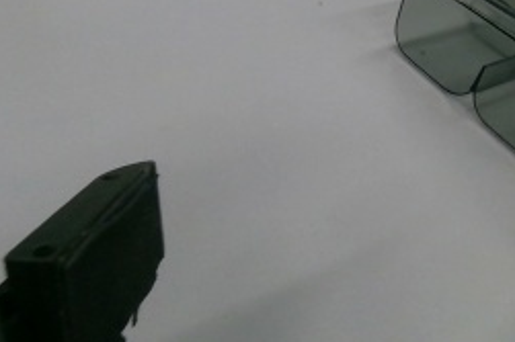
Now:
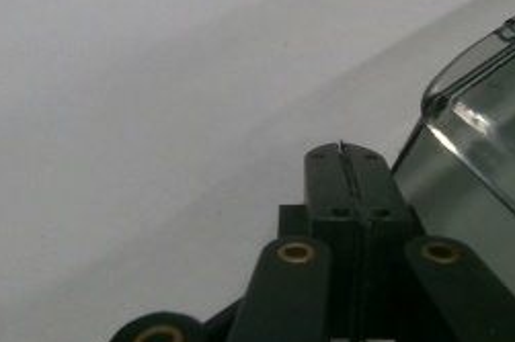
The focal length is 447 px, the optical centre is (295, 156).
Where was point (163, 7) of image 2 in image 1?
[383, 79]
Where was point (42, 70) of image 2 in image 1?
[323, 106]
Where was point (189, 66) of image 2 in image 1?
[407, 113]
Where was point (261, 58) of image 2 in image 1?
[449, 113]
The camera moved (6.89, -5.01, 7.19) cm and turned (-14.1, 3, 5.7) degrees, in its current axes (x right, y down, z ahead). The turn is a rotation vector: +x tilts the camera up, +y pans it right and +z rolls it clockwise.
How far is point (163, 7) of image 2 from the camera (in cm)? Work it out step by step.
Match in image 1: (383, 79)
Lens distortion: small
Without the rotation = (383, 79) rotated by (14.1, -3, -5.7) degrees = (350, -49)
Parallax in x = 350 - 163 = 187 px
Pixels from centre = 350 - 295 = 55 px
Depth = (focal length · move right - pixels from centre · move ahead) / parallax = (447 · 6.89 - 55 · 7.19) / 187 = (3079.83 - 395.45) / 187 = 2684.38 / 187 = 14.4 cm
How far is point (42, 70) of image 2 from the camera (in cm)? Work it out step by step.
Match in image 1: (323, 106)
Lens distortion: small
Without the rotation = (323, 106) rotated by (14.1, -3, -5.7) degrees = (289, -12)
Parallax in x = 289 - 42 = 247 px
Pixels from centre = 289 - 295 = -6 px
Depth = (focal length · move right - pixels from centre · move ahead) / parallax = (447 · 6.89 - (-6) · 7.19) / 247 = (3079.83 - (-43.14)) / 247 = 3122.97 / 247 = 12.6 cm
